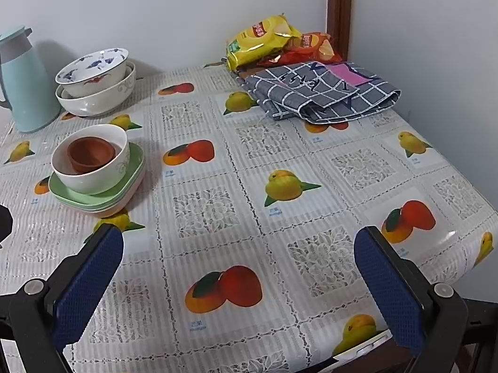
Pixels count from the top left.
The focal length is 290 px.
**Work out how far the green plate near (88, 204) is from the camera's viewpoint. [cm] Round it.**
37

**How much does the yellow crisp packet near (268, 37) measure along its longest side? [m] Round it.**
0.17

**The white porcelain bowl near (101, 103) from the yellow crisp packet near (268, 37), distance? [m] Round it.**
0.39

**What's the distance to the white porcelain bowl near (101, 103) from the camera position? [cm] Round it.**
54

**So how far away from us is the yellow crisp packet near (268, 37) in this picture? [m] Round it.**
0.63

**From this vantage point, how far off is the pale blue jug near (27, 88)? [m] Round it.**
0.51

